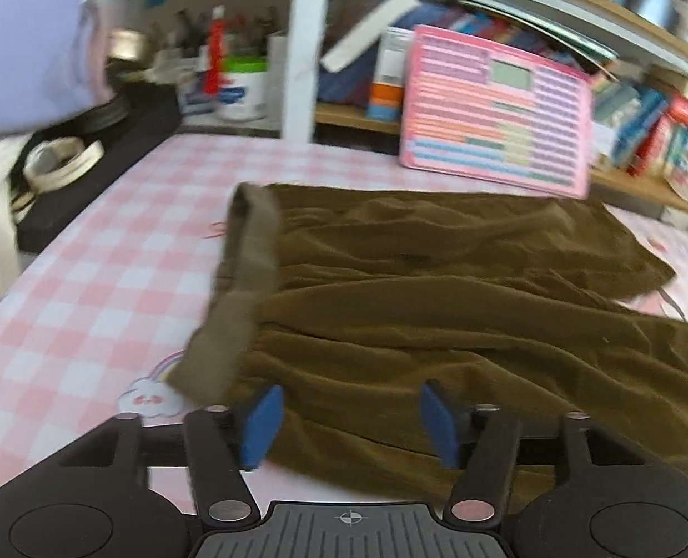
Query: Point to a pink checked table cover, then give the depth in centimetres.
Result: column 90, row 305, 26.6 cm
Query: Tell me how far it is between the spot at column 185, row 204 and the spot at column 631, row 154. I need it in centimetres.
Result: 75.0 cm.
